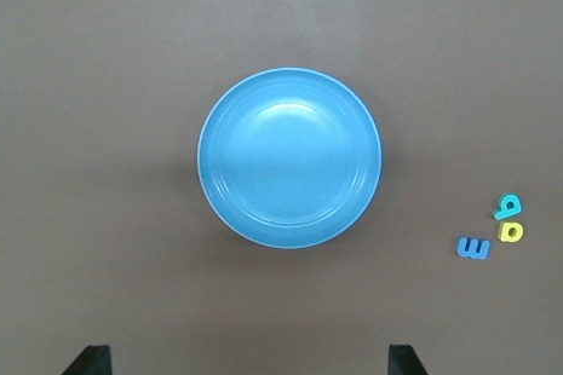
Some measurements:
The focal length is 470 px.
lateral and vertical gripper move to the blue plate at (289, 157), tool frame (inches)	0.8 right, 2.1 up
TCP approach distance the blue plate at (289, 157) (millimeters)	364
